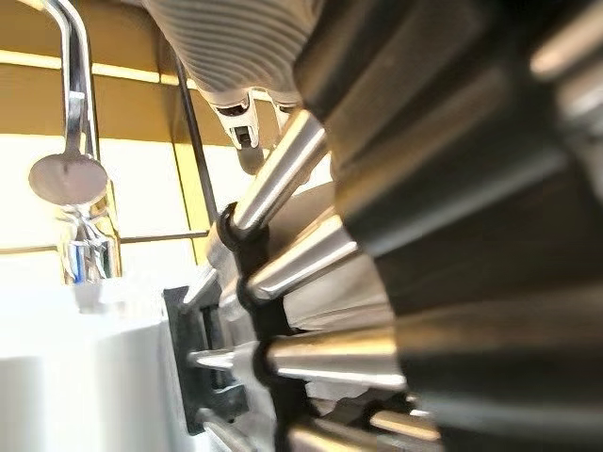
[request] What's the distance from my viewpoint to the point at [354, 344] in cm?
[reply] 6.4
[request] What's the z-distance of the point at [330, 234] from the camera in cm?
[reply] 6.8
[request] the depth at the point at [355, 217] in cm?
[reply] 6.3
